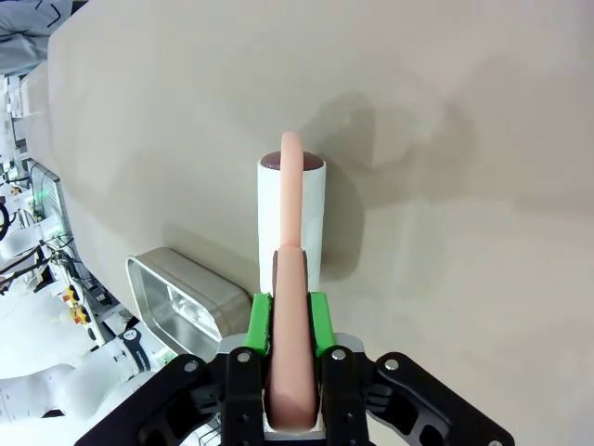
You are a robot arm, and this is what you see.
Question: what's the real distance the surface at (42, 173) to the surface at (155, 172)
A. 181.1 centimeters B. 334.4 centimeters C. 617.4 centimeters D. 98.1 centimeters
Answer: A

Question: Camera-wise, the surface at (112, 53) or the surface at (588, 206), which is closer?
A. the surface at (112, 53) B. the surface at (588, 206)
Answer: B

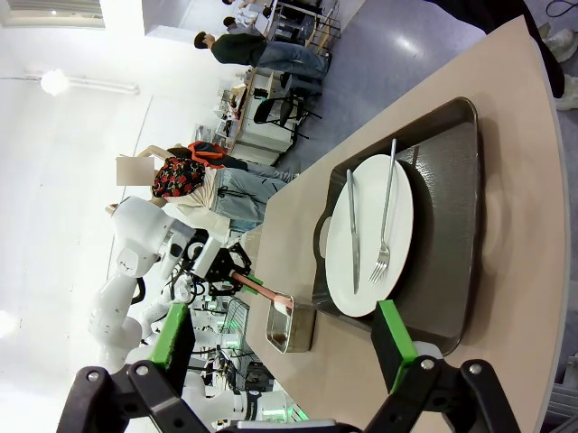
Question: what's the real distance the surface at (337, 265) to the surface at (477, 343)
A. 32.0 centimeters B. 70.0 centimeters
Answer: A

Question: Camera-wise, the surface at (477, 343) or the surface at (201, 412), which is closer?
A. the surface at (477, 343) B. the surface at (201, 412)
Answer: A

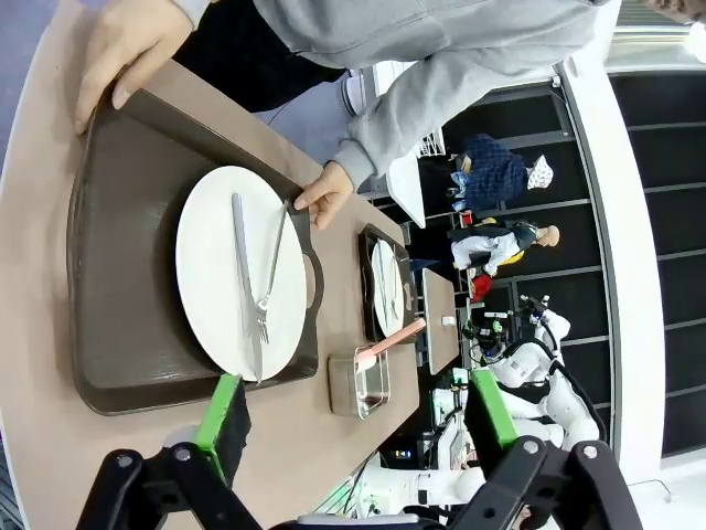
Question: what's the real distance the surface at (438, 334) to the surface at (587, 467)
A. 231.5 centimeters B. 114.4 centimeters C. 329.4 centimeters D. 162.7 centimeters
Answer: A

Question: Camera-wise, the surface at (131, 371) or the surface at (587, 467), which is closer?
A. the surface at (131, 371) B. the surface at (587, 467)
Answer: B

